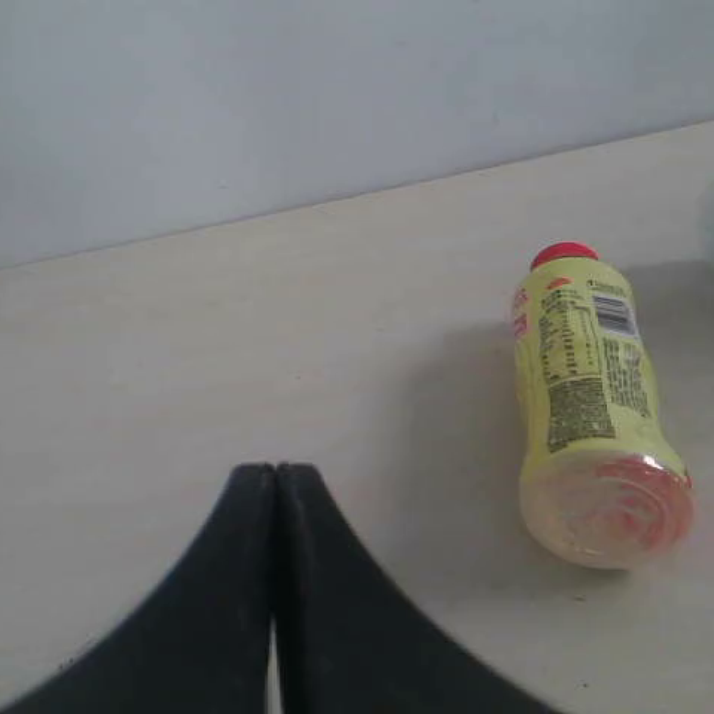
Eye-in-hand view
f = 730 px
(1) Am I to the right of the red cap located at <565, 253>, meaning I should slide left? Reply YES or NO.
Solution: NO.
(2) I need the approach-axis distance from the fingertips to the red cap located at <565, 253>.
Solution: 309 millimeters.
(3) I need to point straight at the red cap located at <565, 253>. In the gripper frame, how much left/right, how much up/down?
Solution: Right by 166 millimeters; down by 39 millimeters.
